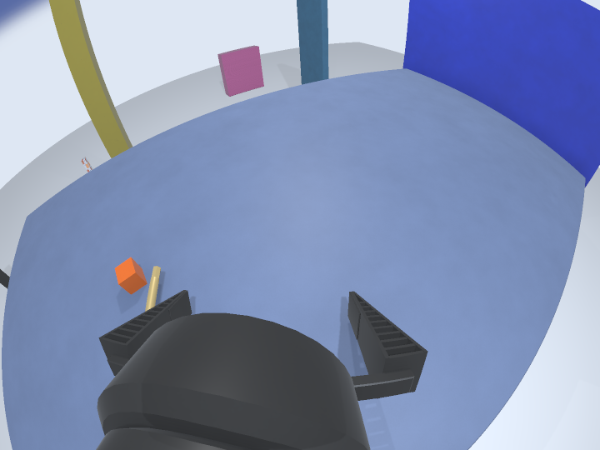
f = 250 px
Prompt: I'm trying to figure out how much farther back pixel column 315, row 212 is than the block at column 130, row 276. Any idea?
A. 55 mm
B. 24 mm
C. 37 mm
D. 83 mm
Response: A

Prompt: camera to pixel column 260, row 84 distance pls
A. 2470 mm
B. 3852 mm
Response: A

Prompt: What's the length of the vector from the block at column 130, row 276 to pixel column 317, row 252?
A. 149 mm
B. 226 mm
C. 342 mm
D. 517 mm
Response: A

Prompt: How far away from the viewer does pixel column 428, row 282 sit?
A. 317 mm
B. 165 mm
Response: B

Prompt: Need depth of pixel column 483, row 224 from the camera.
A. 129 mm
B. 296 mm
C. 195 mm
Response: C

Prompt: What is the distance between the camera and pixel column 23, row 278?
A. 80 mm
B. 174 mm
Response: B

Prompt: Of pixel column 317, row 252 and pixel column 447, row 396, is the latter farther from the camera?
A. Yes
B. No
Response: B

